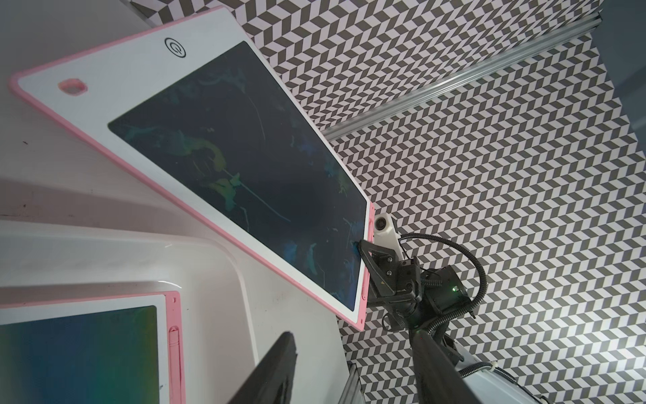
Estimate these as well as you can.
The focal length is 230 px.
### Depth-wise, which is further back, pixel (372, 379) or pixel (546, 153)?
Pixel (372, 379), I'd say.

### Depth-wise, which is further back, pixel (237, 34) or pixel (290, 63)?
Pixel (290, 63), I'd say.

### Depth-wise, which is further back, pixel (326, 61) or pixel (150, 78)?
Pixel (326, 61), I'd say.

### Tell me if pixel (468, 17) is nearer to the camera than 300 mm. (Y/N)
N

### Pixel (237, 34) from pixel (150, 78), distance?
That's roughly 112 mm.

